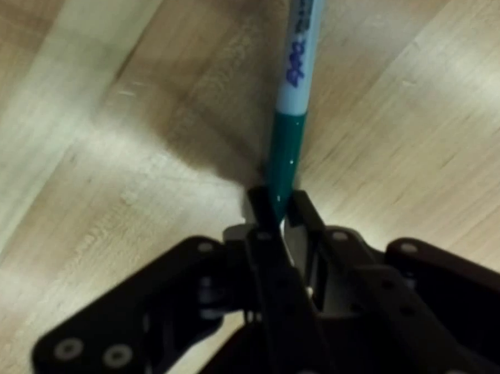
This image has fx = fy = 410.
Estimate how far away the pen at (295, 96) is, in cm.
14.5
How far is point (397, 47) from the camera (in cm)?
14.4
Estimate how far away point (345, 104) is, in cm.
15.3
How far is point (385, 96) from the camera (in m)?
0.152
